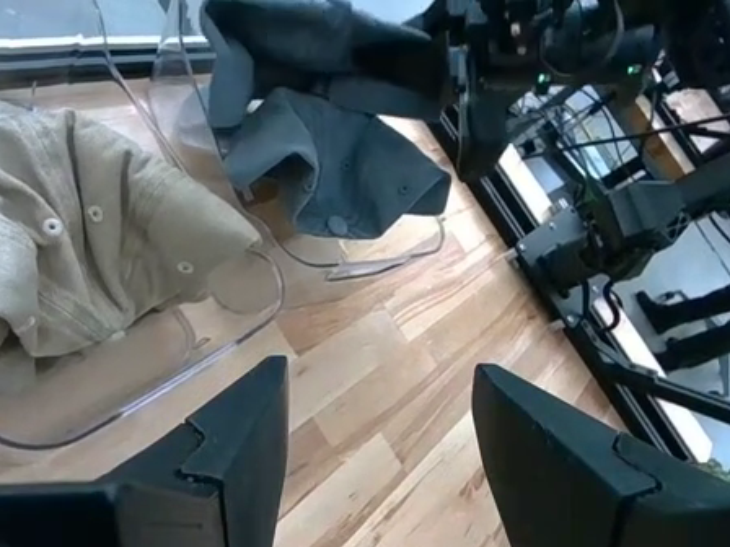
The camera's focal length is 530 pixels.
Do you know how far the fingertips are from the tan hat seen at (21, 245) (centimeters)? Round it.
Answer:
20
